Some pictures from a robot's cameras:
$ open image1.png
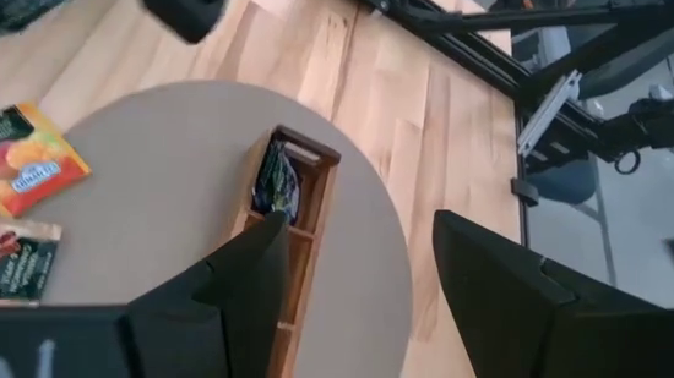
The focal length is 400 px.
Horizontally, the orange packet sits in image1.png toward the left.
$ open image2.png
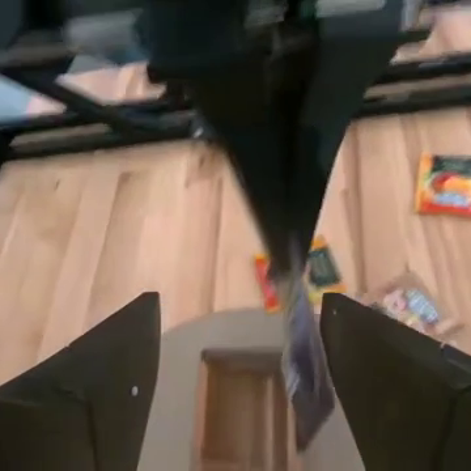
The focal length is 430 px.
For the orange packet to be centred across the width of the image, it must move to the left.
